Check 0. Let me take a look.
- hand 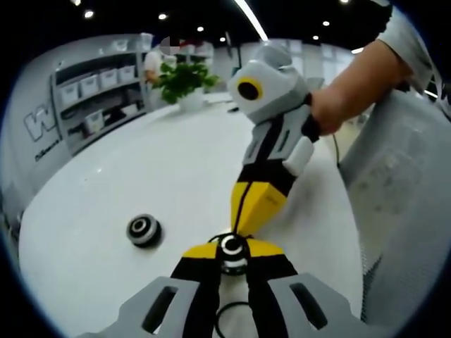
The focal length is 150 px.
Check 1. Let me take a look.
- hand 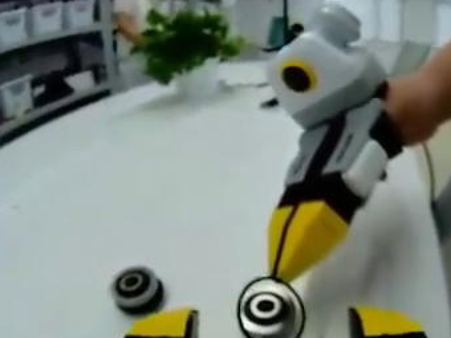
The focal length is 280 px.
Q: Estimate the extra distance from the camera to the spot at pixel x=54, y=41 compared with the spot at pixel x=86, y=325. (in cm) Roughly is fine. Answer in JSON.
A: {"value_cm": 193}
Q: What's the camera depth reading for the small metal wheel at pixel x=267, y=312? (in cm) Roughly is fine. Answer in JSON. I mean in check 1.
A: {"value_cm": 17}
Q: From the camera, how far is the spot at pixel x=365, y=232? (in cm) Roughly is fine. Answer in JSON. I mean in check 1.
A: {"value_cm": 25}
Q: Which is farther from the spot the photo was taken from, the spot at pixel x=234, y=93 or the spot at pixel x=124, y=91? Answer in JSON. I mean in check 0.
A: {"value": "spot at pixel x=124, y=91"}
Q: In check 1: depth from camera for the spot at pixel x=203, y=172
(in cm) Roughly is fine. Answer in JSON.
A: {"value_cm": 40}
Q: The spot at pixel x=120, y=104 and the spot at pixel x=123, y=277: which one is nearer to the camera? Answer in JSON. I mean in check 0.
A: {"value": "spot at pixel x=123, y=277"}
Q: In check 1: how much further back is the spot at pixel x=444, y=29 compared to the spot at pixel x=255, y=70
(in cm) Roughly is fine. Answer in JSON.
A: {"value_cm": 211}
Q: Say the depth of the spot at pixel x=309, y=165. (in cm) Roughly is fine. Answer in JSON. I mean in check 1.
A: {"value_cm": 19}
